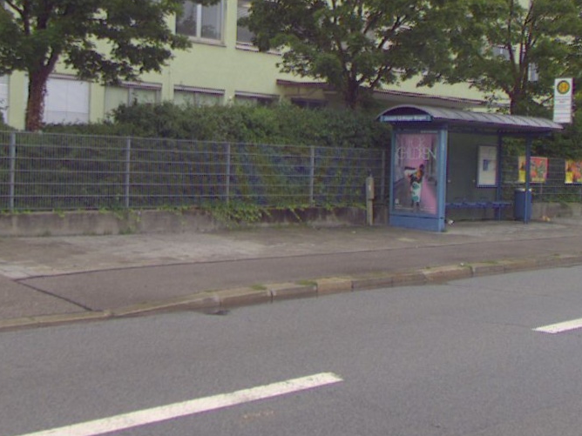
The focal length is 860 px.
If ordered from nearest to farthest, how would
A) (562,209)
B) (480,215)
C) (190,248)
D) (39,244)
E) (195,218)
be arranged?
(39,244)
(190,248)
(195,218)
(480,215)
(562,209)

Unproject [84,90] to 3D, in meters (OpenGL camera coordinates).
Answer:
(-6.31, 3.74, -25.73)

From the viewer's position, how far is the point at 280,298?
10.8m

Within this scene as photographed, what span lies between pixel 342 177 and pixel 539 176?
27.8ft

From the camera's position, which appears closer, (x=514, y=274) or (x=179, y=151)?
(x=514, y=274)

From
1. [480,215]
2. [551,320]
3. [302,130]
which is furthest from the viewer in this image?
[480,215]

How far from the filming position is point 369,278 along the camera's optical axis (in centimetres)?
1218

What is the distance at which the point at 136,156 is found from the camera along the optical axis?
613 inches

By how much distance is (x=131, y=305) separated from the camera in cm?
928

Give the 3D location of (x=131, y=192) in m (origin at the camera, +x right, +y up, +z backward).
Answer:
(-2.88, 0.44, -15.39)

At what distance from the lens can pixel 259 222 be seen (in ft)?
57.5

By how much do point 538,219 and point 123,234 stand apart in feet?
42.4

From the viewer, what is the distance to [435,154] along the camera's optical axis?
1948 cm

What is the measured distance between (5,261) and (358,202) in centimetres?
1035

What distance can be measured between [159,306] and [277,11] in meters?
14.1

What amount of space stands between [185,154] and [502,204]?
34.2 feet

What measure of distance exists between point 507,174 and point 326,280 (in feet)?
46.9

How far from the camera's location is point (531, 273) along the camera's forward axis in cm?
1396

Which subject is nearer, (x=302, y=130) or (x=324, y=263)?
(x=324, y=263)

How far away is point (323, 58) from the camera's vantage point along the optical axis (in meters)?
19.2

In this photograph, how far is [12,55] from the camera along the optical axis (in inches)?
544

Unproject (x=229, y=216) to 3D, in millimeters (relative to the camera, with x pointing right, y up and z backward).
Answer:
(-1221, 30, -16851)

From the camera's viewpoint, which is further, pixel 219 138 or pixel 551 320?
pixel 219 138
